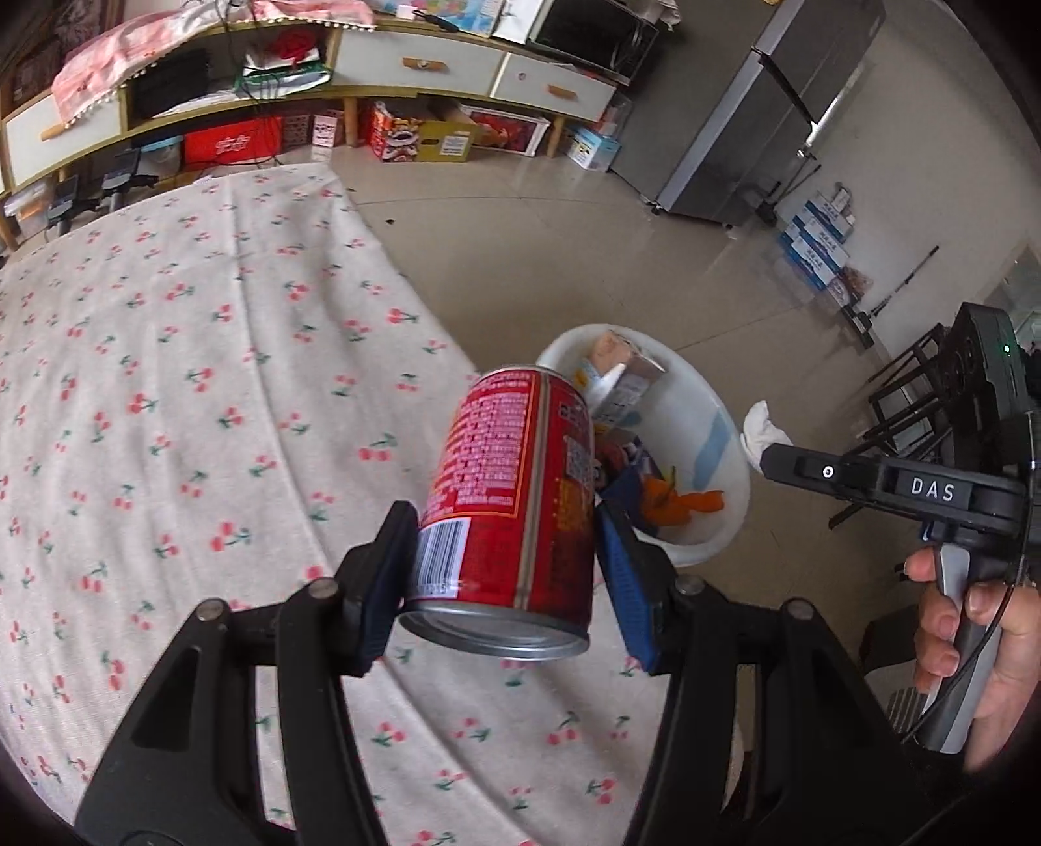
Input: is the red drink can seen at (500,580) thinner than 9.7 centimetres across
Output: Yes
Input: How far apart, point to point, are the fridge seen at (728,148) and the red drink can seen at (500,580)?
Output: 164.6 centimetres
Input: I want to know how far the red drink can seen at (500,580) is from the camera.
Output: 8.1 centimetres
